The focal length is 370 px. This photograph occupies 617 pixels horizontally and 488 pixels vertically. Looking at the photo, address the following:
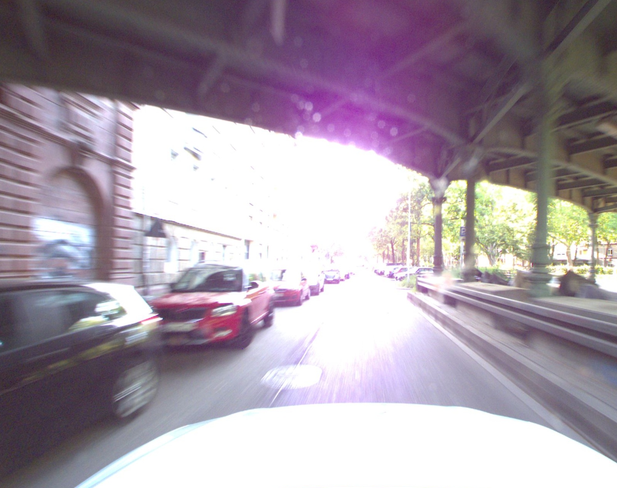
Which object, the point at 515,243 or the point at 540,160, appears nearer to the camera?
the point at 540,160

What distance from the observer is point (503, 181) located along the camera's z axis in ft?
51.1

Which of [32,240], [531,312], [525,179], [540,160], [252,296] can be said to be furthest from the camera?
[525,179]

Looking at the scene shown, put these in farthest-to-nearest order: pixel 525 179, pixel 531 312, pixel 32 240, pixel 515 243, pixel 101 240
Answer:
1. pixel 515 243
2. pixel 525 179
3. pixel 101 240
4. pixel 32 240
5. pixel 531 312

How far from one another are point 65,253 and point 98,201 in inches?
69.0

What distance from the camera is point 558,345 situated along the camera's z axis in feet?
13.7

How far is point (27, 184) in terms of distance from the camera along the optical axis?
8.93m

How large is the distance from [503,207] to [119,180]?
28346 mm

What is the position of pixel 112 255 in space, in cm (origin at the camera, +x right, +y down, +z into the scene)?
(-565, 38, 1171)

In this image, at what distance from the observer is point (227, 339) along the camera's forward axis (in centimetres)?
638

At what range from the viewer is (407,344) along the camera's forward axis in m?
6.88

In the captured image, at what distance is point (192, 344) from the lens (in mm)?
6410

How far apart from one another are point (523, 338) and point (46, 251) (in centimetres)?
1089

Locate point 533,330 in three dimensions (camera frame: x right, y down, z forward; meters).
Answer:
(3.17, 1.20, 4.83)

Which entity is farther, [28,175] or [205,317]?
[28,175]

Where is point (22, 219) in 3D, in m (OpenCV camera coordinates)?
(-6.00, -0.47, 8.76)

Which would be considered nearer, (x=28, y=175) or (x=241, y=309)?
(x=241, y=309)

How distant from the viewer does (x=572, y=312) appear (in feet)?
12.9

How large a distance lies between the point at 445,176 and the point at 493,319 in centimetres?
809

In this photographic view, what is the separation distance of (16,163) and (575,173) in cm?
1879

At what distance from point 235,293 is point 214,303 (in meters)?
0.72

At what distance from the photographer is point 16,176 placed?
338 inches

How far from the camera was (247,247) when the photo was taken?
29207 mm
